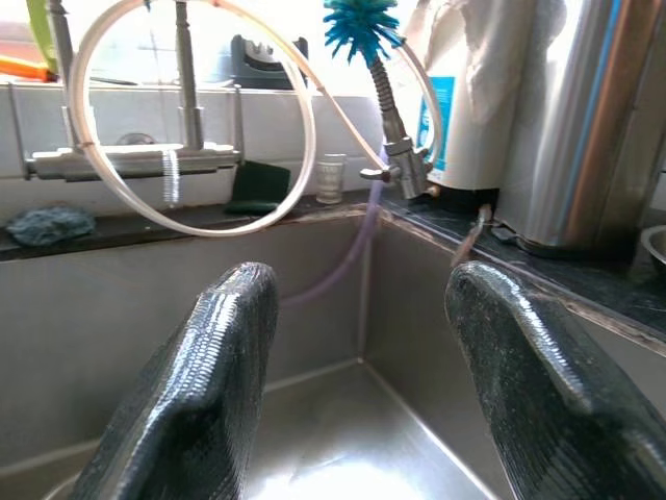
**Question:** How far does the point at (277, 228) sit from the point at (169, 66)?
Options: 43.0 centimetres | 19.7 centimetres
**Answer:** 19.7 centimetres

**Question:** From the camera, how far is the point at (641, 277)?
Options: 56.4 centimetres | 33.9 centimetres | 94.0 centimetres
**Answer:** 33.9 centimetres

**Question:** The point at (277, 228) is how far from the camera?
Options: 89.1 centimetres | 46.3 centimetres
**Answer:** 46.3 centimetres

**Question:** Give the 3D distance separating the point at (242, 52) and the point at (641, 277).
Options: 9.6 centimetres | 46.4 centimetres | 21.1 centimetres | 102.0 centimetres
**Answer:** 46.4 centimetres

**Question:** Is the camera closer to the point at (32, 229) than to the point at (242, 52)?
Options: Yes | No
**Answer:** Yes

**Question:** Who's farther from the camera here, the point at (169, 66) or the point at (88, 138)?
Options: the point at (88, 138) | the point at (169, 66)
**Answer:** the point at (169, 66)

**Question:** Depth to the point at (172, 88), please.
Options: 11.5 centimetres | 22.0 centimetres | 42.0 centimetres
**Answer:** 42.0 centimetres

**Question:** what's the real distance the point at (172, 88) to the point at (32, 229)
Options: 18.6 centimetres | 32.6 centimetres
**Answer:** 18.6 centimetres

